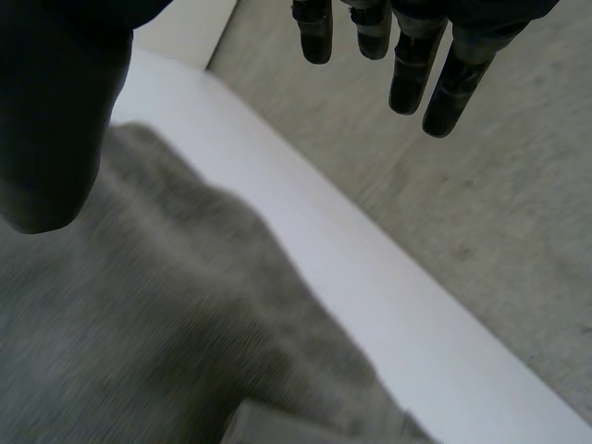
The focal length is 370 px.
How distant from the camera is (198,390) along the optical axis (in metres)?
0.214

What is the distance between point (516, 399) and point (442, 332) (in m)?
0.124

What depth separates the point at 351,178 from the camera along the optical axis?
29.94 inches

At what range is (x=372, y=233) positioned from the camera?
678 mm

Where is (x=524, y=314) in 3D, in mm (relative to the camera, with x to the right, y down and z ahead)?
(382, 156, 594)

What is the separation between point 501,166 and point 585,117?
4.97 inches

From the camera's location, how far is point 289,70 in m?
0.836

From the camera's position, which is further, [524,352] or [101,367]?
[524,352]

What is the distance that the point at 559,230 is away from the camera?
56.2 centimetres

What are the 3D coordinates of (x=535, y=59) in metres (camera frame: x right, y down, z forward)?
(0.381, -0.251, 0.567)

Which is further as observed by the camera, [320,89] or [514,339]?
[320,89]

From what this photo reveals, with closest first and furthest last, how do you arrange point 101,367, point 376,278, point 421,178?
point 101,367 < point 376,278 < point 421,178

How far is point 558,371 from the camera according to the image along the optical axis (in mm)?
573

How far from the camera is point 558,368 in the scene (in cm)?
57.2

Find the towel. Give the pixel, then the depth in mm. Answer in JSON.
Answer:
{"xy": [158, 314], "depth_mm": 226}

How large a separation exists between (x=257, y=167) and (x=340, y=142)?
23.9 cm

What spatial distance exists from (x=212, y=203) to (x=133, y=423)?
186 mm

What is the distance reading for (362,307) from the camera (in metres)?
0.448
